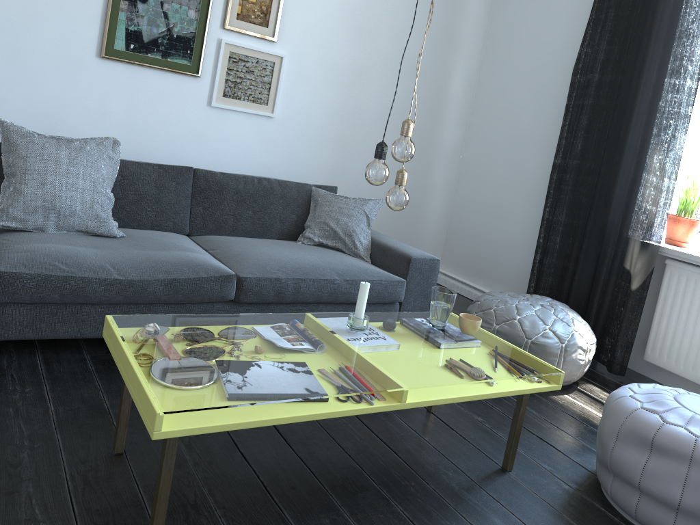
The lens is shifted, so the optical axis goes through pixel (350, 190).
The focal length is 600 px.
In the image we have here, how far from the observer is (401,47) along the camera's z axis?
4.30 meters

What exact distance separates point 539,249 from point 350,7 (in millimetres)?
2030

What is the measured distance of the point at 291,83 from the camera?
3904mm

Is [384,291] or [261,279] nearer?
[261,279]

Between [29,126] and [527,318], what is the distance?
275 cm

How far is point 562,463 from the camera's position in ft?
7.45

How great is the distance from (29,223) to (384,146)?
1.71 metres

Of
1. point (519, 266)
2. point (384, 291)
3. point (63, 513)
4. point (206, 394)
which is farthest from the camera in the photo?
point (206, 394)

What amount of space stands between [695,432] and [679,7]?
2.37 meters

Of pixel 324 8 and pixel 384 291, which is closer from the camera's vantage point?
pixel 384 291

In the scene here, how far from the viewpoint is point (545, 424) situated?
8.46ft

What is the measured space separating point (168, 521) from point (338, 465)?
0.60 metres

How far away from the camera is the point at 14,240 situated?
2.46 metres

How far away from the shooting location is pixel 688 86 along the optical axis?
10.5ft

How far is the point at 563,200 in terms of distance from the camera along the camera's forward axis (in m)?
3.74

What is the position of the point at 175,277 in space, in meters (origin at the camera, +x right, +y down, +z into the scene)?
(-0.73, 0.36, 2.51)

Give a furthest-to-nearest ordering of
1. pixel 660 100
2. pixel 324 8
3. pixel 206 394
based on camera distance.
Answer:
pixel 206 394 → pixel 324 8 → pixel 660 100

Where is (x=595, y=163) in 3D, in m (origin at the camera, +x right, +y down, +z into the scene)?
(1.47, -0.17, 3.62)

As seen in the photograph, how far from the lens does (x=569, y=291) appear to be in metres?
3.69

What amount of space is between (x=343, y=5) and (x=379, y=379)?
7961mm

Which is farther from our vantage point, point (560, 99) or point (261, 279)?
point (560, 99)

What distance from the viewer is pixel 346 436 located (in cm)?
216

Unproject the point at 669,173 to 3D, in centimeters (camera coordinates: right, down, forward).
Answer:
(172, -9, 324)
